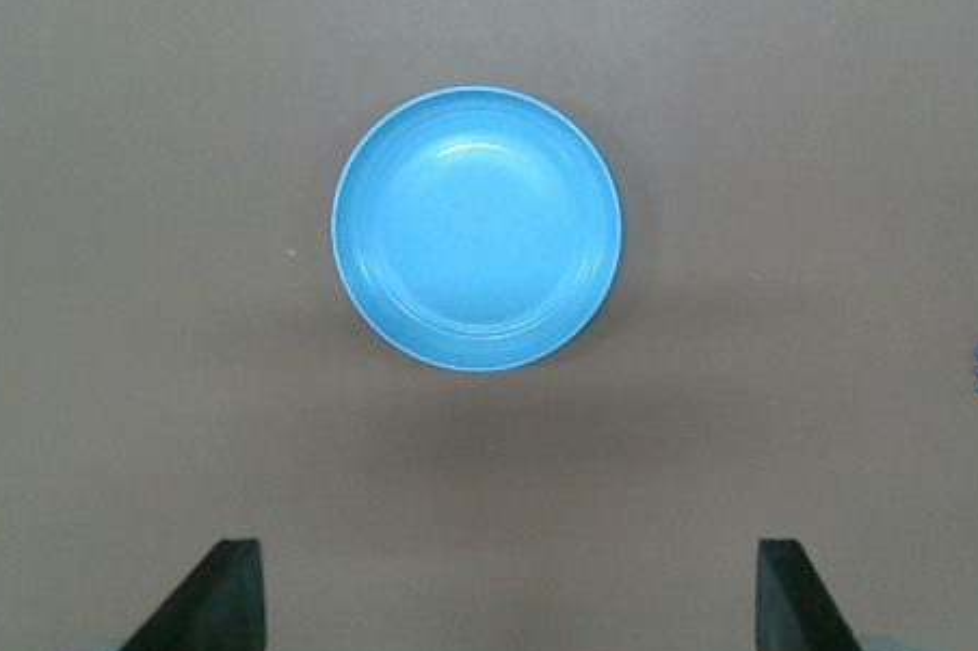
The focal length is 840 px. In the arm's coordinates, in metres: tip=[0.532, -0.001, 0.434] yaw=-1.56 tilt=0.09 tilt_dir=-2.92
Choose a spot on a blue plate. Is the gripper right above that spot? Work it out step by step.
Blue plate: at (474, 208)
Spot straight below the gripper: (538, 219)
Offset right in the image ~ -0.044 m
Offset up in the image ~ 0.009 m
Image right, in the arm's axes = (cos(yaw), sin(yaw)) = (cos(-1.56), sin(-1.56)) = (0.011, -1.000)
Image up, in the arm's axes = (-sin(yaw), cos(yaw)) = (1.000, 0.011)
Move = offset right * image right + offset up * image up = -0.044 * (0.011, -1.000) + 0.009 * (1.000, 0.011) = (0.009, 0.044) m
New position = tip + move = (0.532, -0.001) + (0.009, 0.044) = (0.541, 0.043) m
Distance to move = sqrt(0.009**2 + 0.044**2) = 0.045 m
Lined up (within 0.02 m)? 0.045 >= 0.02, so no
